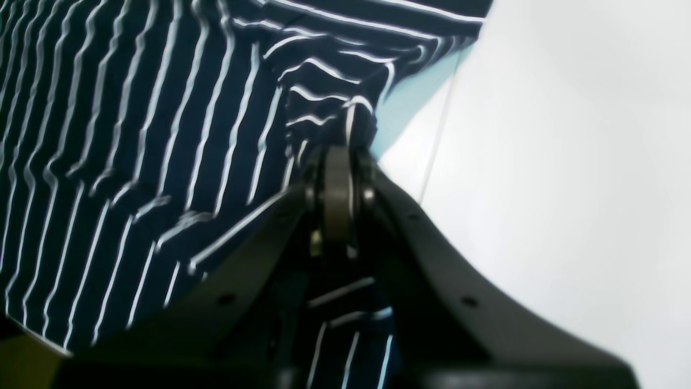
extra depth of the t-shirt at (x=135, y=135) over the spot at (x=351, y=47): 0.038 m
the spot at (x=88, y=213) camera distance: 0.259 m
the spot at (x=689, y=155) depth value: 0.219 m
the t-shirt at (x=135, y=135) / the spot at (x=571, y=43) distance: 0.372 m
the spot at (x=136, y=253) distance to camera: 0.254 m
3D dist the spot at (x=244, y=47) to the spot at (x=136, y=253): 0.201 m
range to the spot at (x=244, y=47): 0.256 m
